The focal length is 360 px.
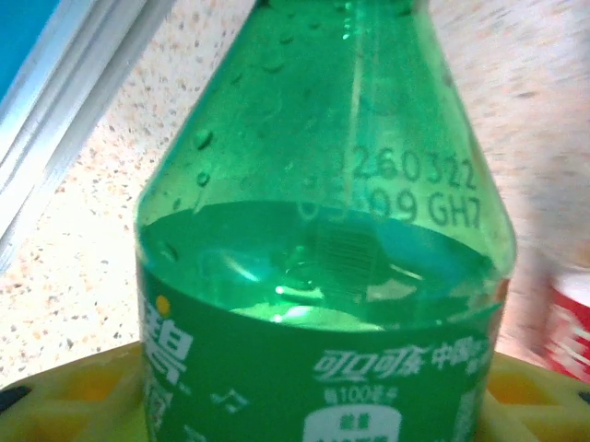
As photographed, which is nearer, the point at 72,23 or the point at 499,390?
the point at 499,390

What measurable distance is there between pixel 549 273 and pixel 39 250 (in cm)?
22.1

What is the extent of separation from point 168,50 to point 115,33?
2.3 cm

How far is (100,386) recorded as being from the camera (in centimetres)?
7.1

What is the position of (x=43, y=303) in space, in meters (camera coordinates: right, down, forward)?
(-0.114, 0.038, 0.161)

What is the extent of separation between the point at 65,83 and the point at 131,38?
3.3 centimetres

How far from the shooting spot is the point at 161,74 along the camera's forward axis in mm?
143

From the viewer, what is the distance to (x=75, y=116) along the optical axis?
0.15m

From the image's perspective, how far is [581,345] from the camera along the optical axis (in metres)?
0.14

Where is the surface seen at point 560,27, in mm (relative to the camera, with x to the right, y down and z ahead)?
(101, -74, 135)

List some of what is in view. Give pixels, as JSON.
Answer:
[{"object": "green plastic bottle", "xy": [323, 276]}]

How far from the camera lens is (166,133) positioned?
0.15 m

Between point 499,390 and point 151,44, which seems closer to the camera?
point 499,390

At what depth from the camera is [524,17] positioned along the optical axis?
13.5cm

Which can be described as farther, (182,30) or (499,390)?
(182,30)

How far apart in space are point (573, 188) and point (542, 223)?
1.8cm

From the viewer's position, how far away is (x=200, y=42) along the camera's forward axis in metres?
0.14

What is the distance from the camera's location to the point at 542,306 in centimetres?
15.3
